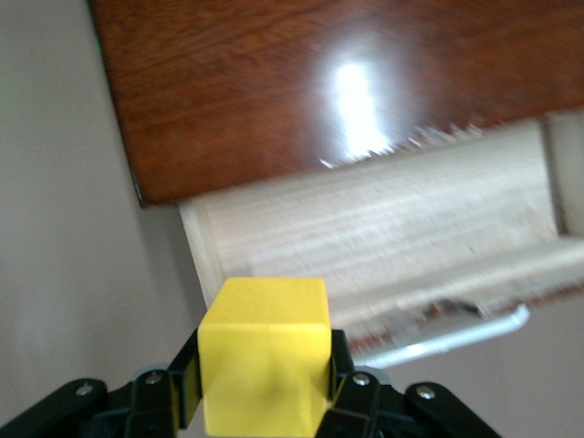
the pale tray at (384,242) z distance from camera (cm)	30.0
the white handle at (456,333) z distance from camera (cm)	27.2
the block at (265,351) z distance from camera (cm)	13.1
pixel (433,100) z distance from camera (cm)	20.9
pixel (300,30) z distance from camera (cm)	20.1
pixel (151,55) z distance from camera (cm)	19.6
